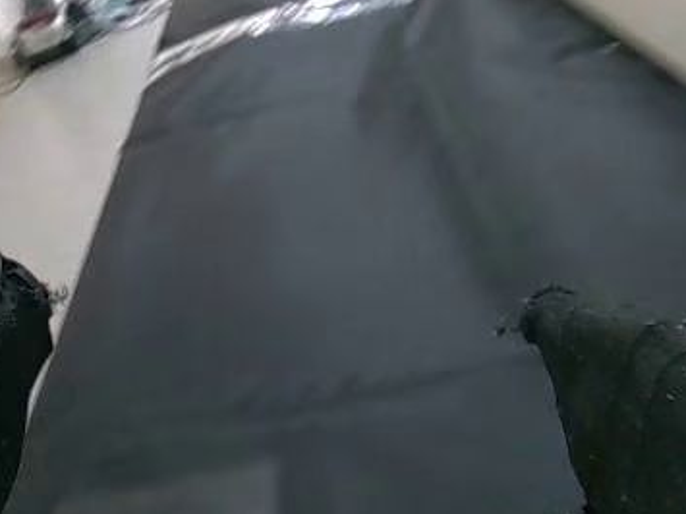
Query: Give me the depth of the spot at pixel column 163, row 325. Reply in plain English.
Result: The spot at pixel column 163, row 325 appears at a camera distance of 246 mm.
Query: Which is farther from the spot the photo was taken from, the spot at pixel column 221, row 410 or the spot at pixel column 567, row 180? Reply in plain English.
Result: Measured from the camera, the farther of the spot at pixel column 221, row 410 and the spot at pixel column 567, row 180 is the spot at pixel column 567, row 180.
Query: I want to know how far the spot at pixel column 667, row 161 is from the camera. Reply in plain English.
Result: Seen from the camera, the spot at pixel column 667, row 161 lies at a depth of 271 mm.
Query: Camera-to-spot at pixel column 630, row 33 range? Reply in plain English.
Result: In this image, the depth of the spot at pixel column 630, row 33 is roughly 363 mm.
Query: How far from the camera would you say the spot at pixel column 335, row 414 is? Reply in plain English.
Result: From the viewpoint of this photo, the spot at pixel column 335, row 414 is 202 mm away.
